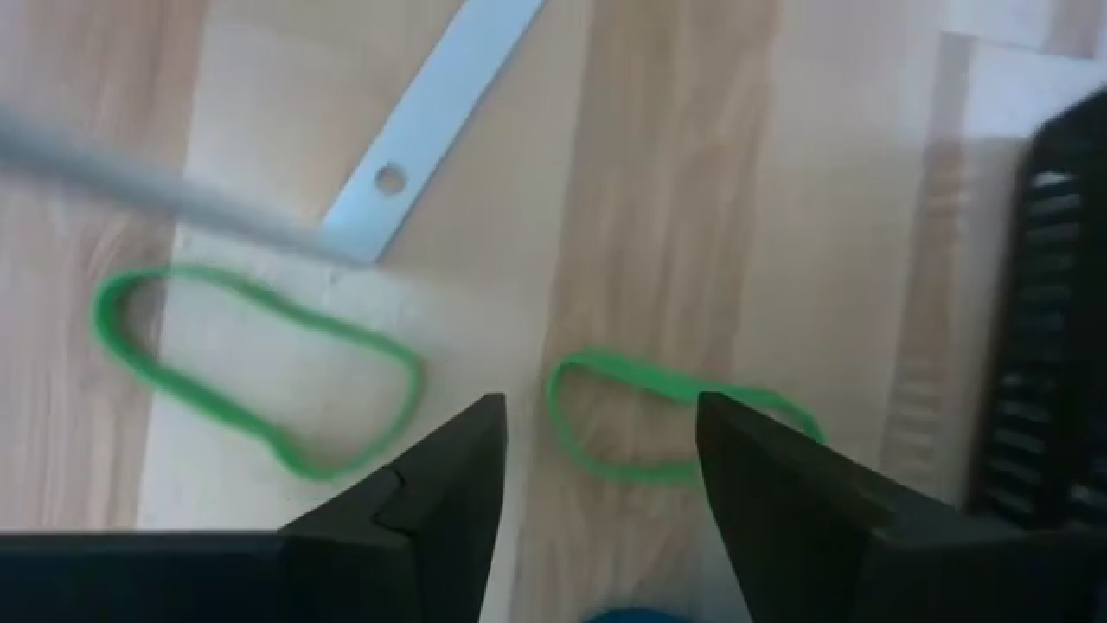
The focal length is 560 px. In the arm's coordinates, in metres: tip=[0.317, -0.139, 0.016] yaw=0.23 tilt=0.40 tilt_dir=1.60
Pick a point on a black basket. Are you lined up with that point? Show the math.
Black basket: pixel (1040, 466)
Where the gripper would land: (590, 400)
Gap right in the picture ≈ 0.097 m
Gap up in the picture ≈ -0.014 m
Picture right, in the arm's axes = (cos(yaw), sin(yaw)) = (cos(0.23), sin(0.23)) = (0.974, 0.228)
Picture up, in the arm's axes = (-sin(yaw), cos(yaw)) = (-0.228, 0.974)
Move = gap right * picture right + gap up * picture up = 0.097 * (0.974, 0.228) + (-0.014) * (-0.228, 0.974) = (0.098, 0.008) m
Goal = tip + move = (0.317, -0.139) + (0.098, 0.008) = (0.415, -0.131) m
Distance to move = sqrt(0.098^2 + 0.008^2) = 0.098 m
Lined up (within 0.02 m)? 0.098 >= 0.02, so no
